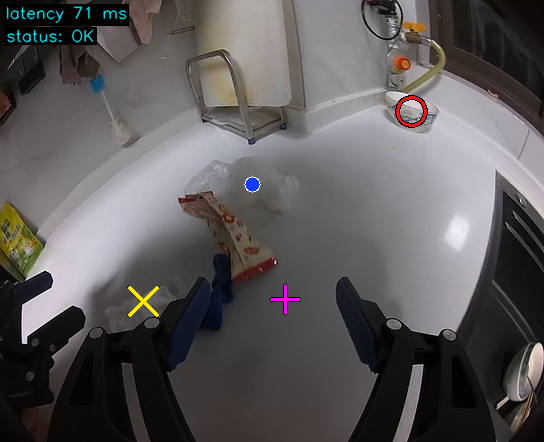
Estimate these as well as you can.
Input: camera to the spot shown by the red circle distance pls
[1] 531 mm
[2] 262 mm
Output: [2] 262 mm
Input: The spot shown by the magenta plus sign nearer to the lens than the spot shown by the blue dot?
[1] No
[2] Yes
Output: [2] Yes
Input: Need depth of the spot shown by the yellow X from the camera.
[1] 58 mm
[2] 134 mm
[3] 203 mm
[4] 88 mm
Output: [2] 134 mm
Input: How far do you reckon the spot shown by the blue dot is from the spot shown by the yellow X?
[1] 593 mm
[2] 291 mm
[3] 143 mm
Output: [3] 143 mm
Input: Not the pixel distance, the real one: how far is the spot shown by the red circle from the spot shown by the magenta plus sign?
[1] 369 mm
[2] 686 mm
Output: [1] 369 mm
